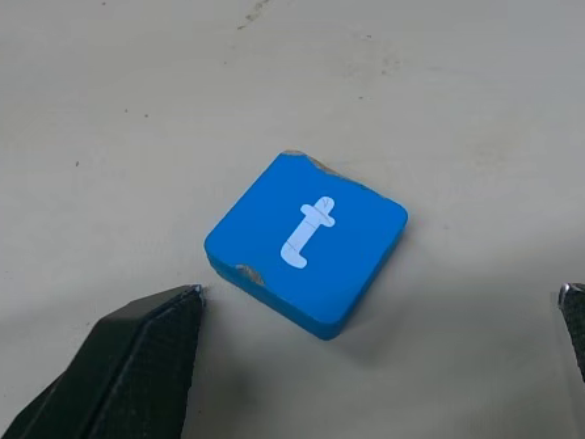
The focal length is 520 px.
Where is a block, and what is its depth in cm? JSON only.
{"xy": [307, 241], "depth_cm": 10.1}
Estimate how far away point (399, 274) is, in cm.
11.2
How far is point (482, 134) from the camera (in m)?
0.131
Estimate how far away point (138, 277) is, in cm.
11.1
